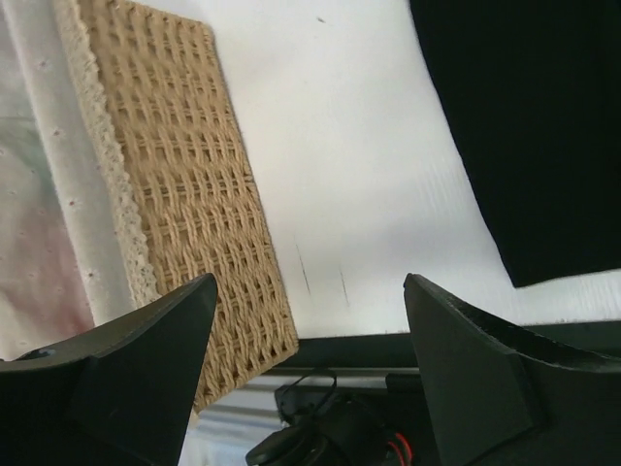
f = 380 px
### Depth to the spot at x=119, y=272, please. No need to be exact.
Around 25 cm

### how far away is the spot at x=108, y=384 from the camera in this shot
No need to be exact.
Around 7 cm

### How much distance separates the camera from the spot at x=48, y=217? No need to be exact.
Around 44 cm

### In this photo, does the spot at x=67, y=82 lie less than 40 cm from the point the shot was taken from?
Yes

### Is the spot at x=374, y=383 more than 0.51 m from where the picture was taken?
No

